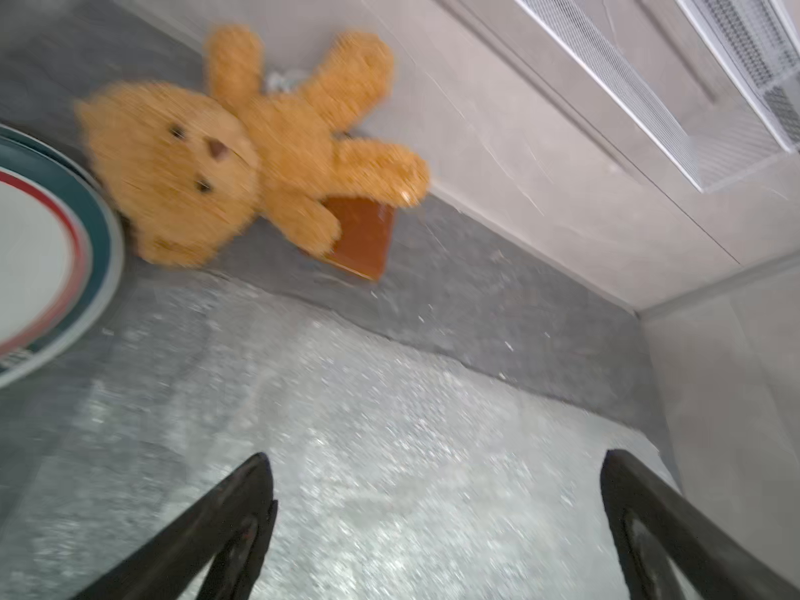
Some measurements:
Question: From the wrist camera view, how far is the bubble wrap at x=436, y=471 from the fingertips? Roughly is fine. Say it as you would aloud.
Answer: three hundred fifteen millimetres

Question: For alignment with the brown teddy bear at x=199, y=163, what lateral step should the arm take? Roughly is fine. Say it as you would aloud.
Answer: one hundred ninety-four millimetres to the left

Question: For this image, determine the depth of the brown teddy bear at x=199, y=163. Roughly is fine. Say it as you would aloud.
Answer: two hundred seventy-one millimetres

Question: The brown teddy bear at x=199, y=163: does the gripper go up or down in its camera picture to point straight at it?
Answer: up

